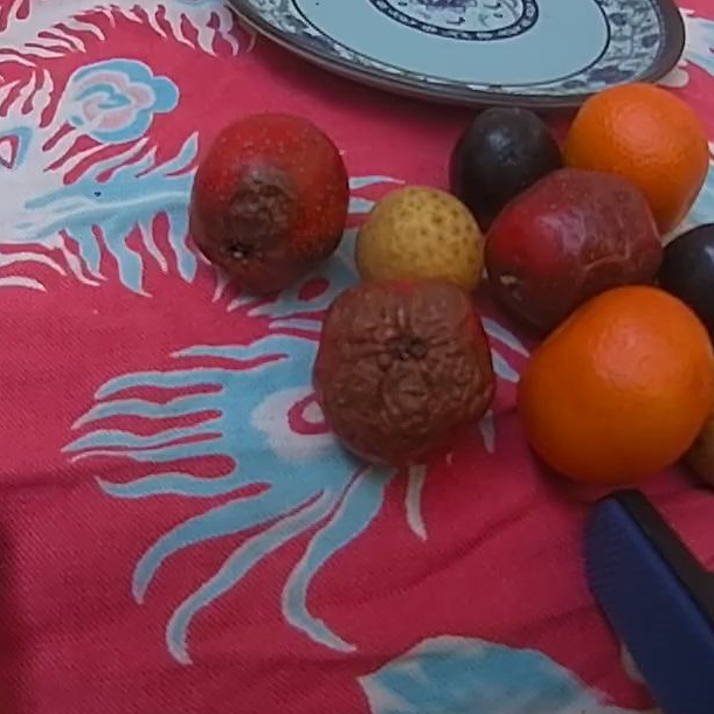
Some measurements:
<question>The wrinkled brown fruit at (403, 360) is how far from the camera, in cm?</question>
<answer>10.4 cm</answer>
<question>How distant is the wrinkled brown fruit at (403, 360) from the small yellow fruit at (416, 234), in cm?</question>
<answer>3.0 cm</answer>
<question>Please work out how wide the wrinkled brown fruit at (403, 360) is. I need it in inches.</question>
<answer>1.1 in</answer>
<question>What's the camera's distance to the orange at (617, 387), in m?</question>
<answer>0.096 m</answer>
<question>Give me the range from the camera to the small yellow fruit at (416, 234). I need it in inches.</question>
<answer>5.0 in</answer>
